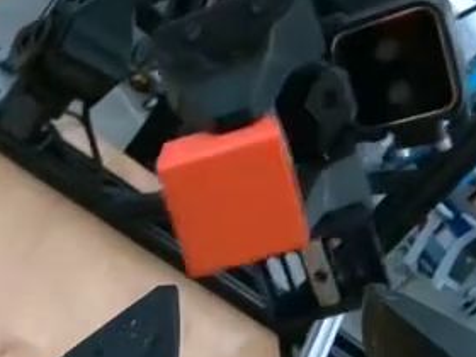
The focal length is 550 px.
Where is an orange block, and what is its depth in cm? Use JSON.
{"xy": [233, 198], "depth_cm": 13.1}
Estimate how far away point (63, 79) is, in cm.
51.1
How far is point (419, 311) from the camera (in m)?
0.09
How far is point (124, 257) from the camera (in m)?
0.54
